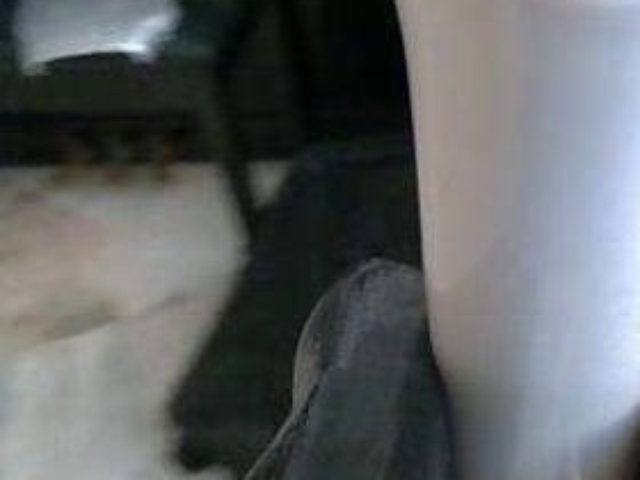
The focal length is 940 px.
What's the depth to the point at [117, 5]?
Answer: 39.9 inches
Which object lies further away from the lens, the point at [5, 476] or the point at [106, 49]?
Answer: The point at [5, 476]
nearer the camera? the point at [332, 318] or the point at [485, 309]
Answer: The point at [485, 309]
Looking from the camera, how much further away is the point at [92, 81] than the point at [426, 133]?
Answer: 37.2 inches
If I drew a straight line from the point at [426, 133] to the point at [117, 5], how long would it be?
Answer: 39.2 inches
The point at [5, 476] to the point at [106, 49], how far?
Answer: 21.6 inches
